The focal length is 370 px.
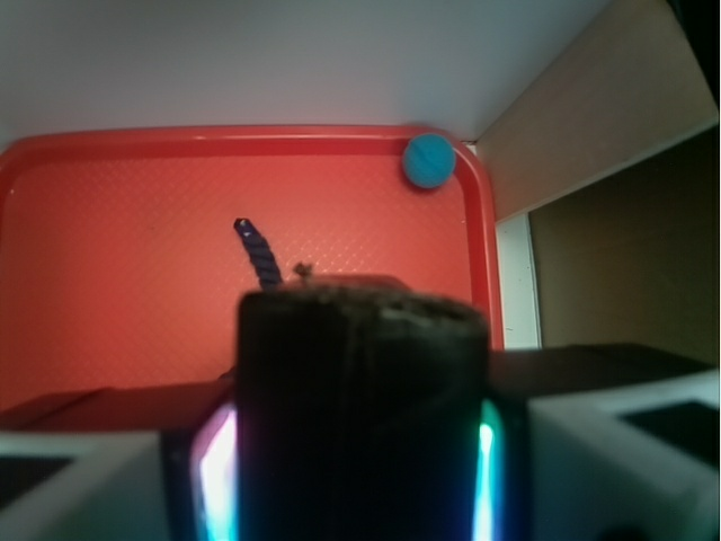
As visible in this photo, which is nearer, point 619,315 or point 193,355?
point 619,315

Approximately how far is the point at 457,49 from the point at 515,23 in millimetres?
33

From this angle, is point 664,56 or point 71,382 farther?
point 71,382

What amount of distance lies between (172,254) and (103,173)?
0.09m

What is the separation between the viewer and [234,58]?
0.686 ft

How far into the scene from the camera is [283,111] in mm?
263

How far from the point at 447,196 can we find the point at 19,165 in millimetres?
338

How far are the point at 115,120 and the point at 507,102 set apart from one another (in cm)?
28.0

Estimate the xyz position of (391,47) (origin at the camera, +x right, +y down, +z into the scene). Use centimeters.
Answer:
(2.8, -13.0, 20.6)

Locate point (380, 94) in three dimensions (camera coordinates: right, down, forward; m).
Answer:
(0.025, -0.123, 0.248)

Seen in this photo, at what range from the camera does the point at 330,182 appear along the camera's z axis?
29.1cm

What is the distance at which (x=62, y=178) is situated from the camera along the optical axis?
0.895ft

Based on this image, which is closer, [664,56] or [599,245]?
[664,56]

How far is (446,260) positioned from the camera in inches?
11.50

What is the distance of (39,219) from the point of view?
269mm

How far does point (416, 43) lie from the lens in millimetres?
203

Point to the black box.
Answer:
[363, 393]

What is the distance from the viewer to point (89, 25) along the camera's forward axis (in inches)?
6.85
